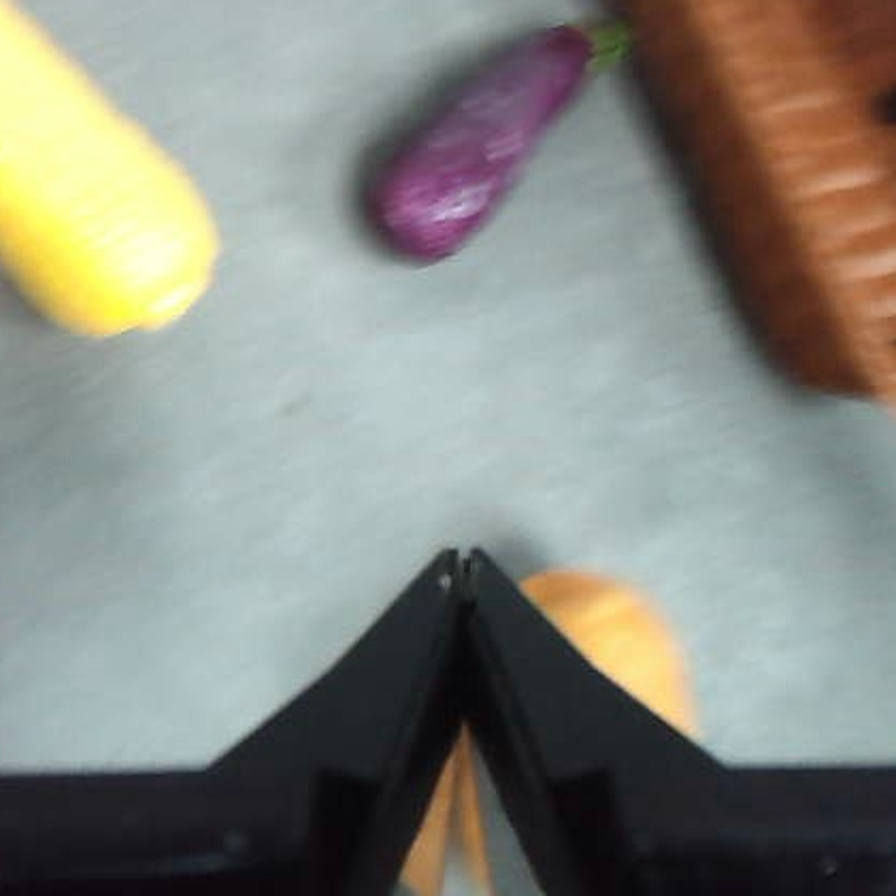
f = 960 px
Input: How far must I translate sideways so my jaws align with the yellow chunk located at (x=58, y=184)? Report lengths in inches.
Output: left 3.8
Input: Along the tool's pointing axis, how far past the tip is the yellow chunk located at (x=58, y=184)? Report lengths in inches. Number only.
Output: 4.7
Input: How far up or down in the gripper frame must the TCP shift to be aligned with the yellow chunk located at (x=58, y=184)? Report lengths in inches.
Output: up 1.4
